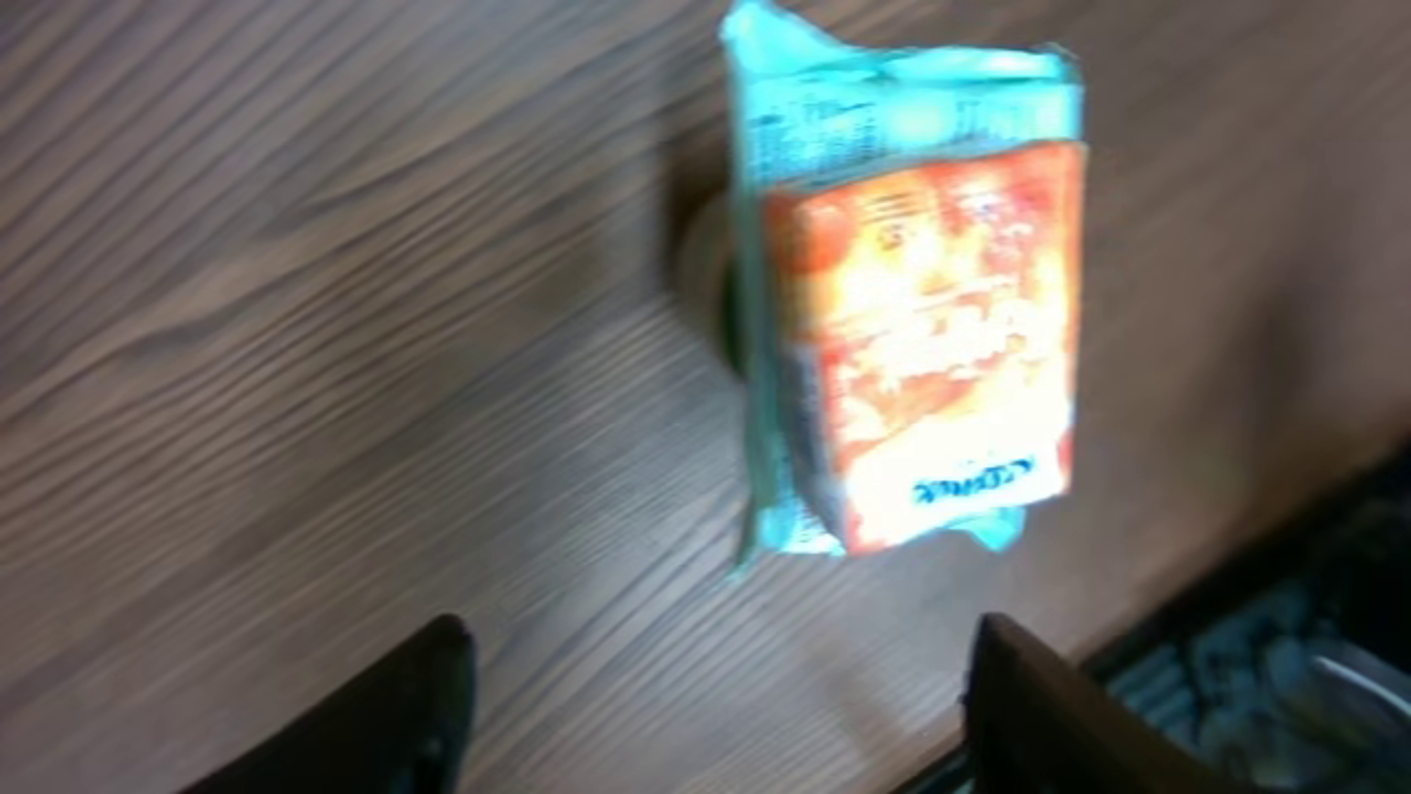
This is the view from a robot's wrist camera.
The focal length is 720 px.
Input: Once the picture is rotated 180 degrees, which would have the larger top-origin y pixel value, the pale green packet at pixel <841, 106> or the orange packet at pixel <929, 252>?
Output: the pale green packet
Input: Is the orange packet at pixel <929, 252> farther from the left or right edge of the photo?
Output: left
